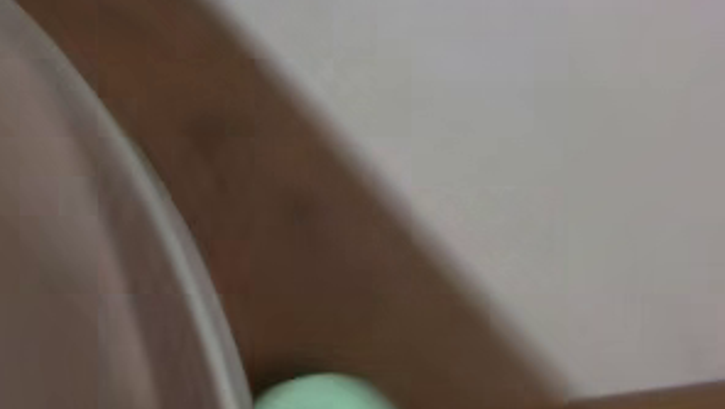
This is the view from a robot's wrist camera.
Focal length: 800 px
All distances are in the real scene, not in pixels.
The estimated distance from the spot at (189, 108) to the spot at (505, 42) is 0.18 m.
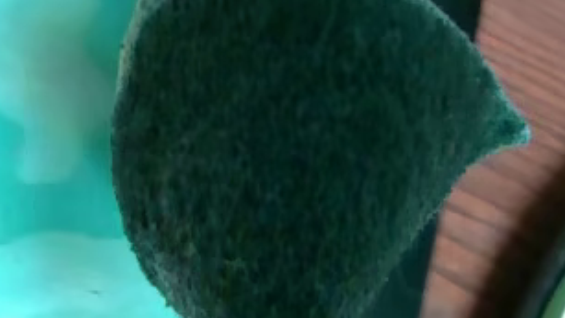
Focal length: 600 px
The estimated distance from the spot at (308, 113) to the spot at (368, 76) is 0.01 m.
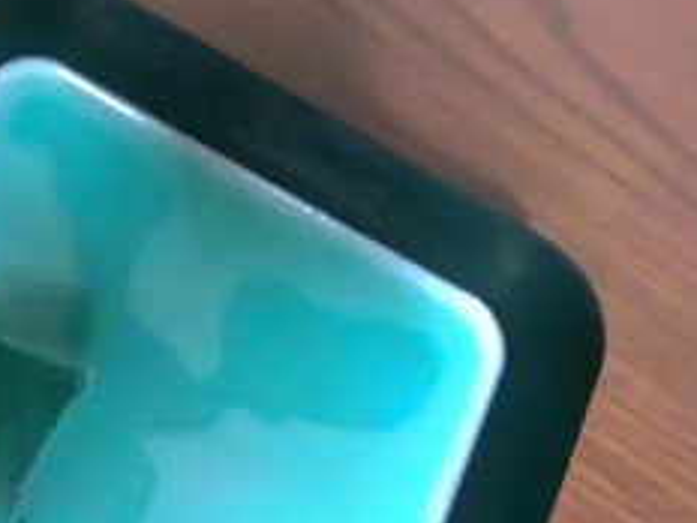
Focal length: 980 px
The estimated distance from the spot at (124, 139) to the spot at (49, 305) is 0.05 m.
